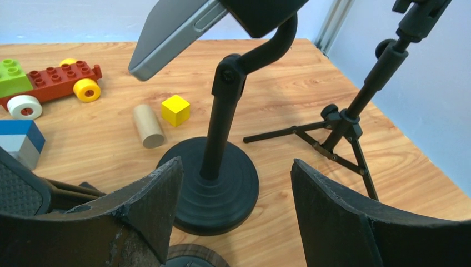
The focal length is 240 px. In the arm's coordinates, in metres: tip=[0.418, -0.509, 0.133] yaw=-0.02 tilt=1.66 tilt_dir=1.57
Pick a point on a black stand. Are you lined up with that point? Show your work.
Black stand: pixel (220, 187)
Spot straight below the gripper: (215, 231)
Offset right in the image ≈ 0.000 m
Offset up in the image ≈ 0.041 m
Image right, in the arm's axes = (cos(yaw), sin(yaw)) = (cos(-0.02), sin(-0.02)) = (1.000, -0.020)
Image up, in the arm's axes = (-sin(yaw), cos(yaw)) = (0.020, 1.000)
Move = offset right × image right + offset up × image up = 0.000 × (1.000, -0.020) + 0.041 × (0.020, 1.000) = (0.001, 0.041) m
New position = tip + move = (0.418, -0.509) + (0.001, 0.041) = (0.419, -0.468) m
Length of the move = √(0.001² + 0.041²) = 0.041 m
Lined up (within 0.02 m)? 0.041 ≥ 0.02, so no
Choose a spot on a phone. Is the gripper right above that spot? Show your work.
Phone: pixel (180, 19)
Spot straight below the gripper: (215, 231)
Offset right in the image ≈ -0.038 m
Offset up in the image ≈ 0.004 m
Image right, in the arm's axes = (cos(yaw), sin(yaw)) = (cos(-0.02), sin(-0.02)) = (1.000, -0.020)
Image up, in the arm's axes = (-sin(yaw), cos(yaw)) = (0.020, 1.000)
Move = offset right × image right + offset up × image up = -0.038 × (1.000, -0.020) + 0.004 × (0.020, 1.000) = (-0.038, 0.005) m
New position = tip + move = (0.418, -0.509) + (-0.038, 0.005) = (0.380, -0.504) m
Length of the move = √((-0.038)² + 0.005²) = 0.038 m
Lined up (within 0.02 m)? 0.038 ≥ 0.02, so no
